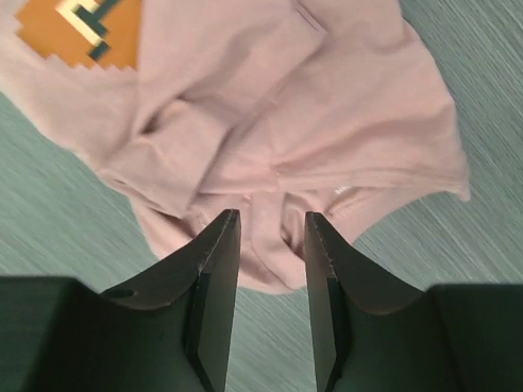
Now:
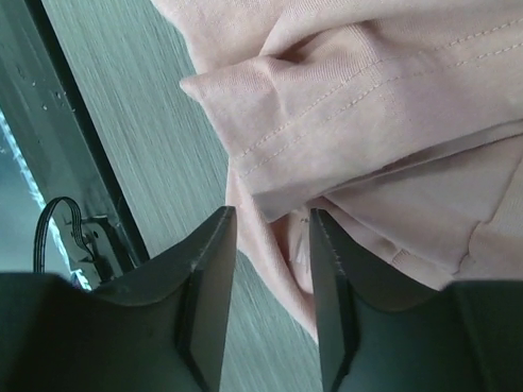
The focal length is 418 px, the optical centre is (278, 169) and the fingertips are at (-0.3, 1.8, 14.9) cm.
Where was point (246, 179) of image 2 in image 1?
[160, 198]
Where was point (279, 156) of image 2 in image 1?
[169, 179]
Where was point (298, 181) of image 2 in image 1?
[185, 181]
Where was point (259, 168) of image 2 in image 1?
[162, 189]
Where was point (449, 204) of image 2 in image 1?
[255, 156]
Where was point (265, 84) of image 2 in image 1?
[146, 146]
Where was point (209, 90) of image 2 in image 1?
[116, 164]
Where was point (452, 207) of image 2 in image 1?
[257, 156]
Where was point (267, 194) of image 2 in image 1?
[173, 200]
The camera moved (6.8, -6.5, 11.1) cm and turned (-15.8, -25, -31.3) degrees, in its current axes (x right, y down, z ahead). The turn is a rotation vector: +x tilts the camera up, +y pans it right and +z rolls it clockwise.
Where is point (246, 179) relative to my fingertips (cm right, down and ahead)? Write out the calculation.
In image 1: (160, 198)
Lens distortion: small
Without the rotation = (160, 198) rotated by (15.8, 25, 31.3) degrees = (371, 69)
Disparity in x = 371 − 246 = 125 px
Pixels from centre = 371 − 278 = 93 px
Depth = (focal length × move right − pixels from centre × move ahead) ÷ disparity = (418 × 6.8 − 93 × 11.1) ÷ 125 = (2842.4 − 1032.3) ÷ 125 = 1810.1 ÷ 125 = 14.5 cm
Right of the camera = (x − centre x) × depth ÷ focal length = (246 − 278) × 14.5 ÷ 418 = -1.1 cm
Down from the camera = (y − centre y) × depth ÷ focal length = (179 − 169) × 14.5 ÷ 418 = 0.3 cm
From the fingertips = (right, down, depth) − fingertips = (-1.1, 0.3, 14.5) − (-0.3, 1.8, 14.9) = (-0.8, -1.5, -0.4) cm
Would the fingertips close on that exact spot? maybe
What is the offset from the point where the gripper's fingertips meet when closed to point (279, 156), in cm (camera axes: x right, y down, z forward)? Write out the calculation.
In image 1: (169, 179)
Lens distortion: small
Without the rotation = (169, 179) rotated by (15.8, 25, 31.3) degrees = (390, 56)
Disparity in x = 390 − 279 = 111 px
Pixels from centre = 390 − 278 = 112 px
Depth = (focal length × move right − pixels from centre × move ahead) ÷ disparity = (418 × 6.8 − 112 × 11.1) ÷ 111 = (2842.4 − 1243.2) ÷ 111 = 1599.2 ÷ 111 = 14.4 cm
Right of the camera = (x − centre x) × depth ÷ focal length = (279 − 278) × 14.4 ÷ 418 = 0.0 cm
Down from the camera = (y − centre y) × depth ÷ focal length = (156 − 169) × 14.4 ÷ 418 = -0.4 cm
From the fingertips = (right, down, depth) − fingertips = (0.0, -0.4, 14.4) − (-0.3, 1.8, 14.9) = (0.3, -2.2, -0.5) cm
Would the fingertips close on that exact spot? no
